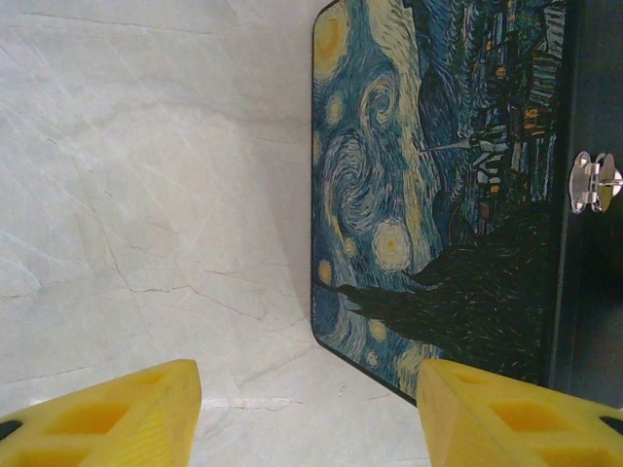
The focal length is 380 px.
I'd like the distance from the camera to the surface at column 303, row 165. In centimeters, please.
approx. 28.7 cm
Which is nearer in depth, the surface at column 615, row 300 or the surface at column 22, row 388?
the surface at column 615, row 300
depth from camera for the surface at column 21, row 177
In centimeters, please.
approx. 20.6 cm
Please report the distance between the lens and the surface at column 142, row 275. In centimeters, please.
approx. 24.1 cm
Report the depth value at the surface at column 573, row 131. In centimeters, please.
approx. 13.2 cm
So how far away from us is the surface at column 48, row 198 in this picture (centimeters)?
approx. 21.3 cm
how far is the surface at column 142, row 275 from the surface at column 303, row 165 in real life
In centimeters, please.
approx. 13.6 cm
